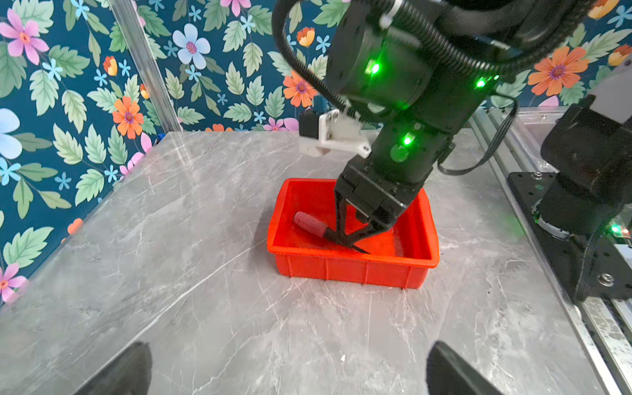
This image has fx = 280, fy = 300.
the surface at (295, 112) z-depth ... 71 centimetres
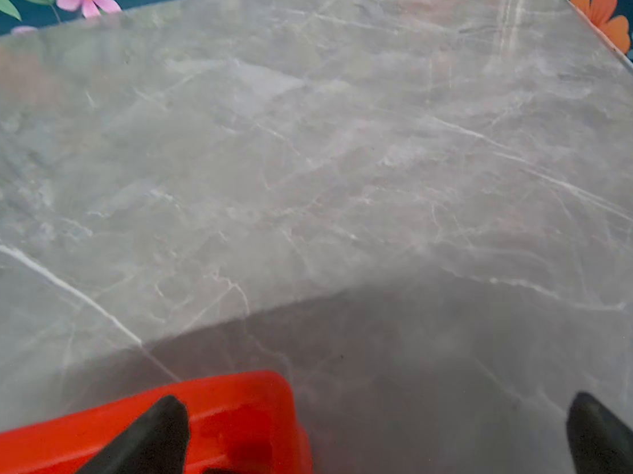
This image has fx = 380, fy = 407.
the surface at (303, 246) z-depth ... 21 centimetres
